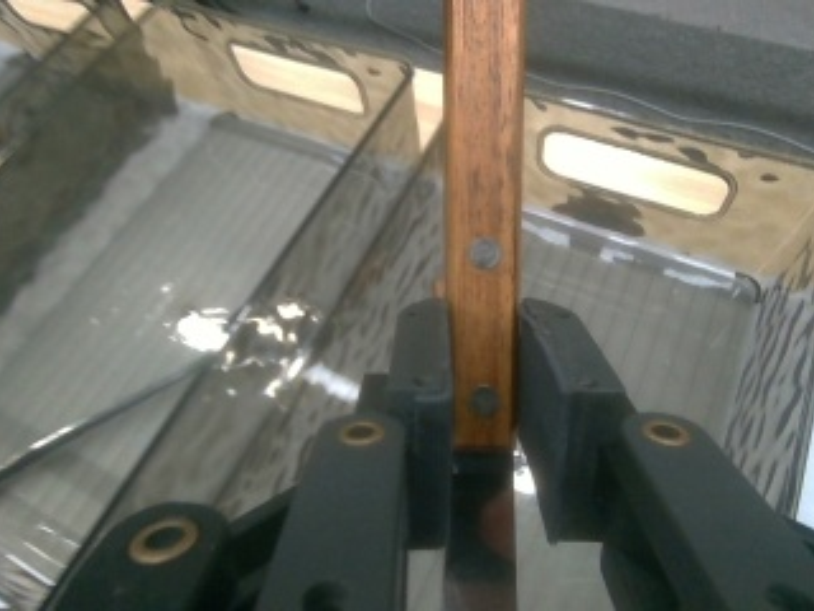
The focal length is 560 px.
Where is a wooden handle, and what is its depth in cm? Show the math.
Pixel: (497, 166)
Edges: (446, 225), (517, 225)
Apparent size = 517 - 446 = 71 px
Actual size ≈ 1.1 cm
Depth = focal length × actual size / apparent size = 560 × 1.1 / 71 = 8.7 cm
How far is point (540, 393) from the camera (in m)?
0.081
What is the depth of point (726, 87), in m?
1.234
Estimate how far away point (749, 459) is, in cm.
19.4
